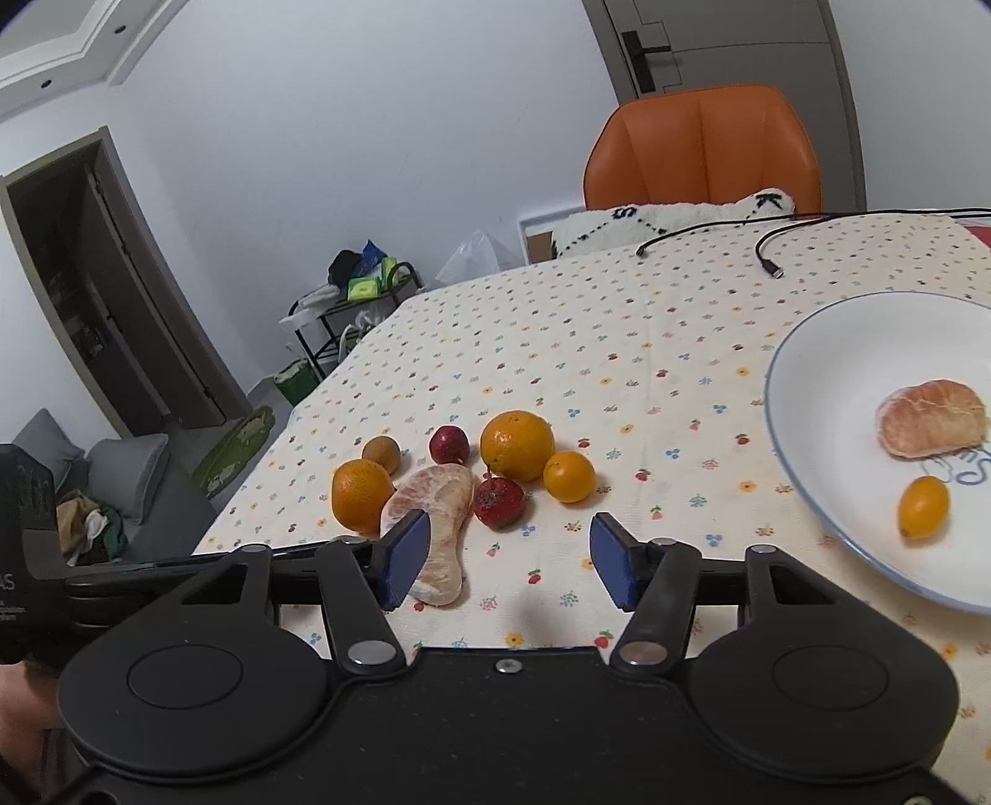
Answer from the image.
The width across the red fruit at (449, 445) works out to 2.4 cm.
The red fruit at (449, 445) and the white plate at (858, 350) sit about 24.5 cm from each other.
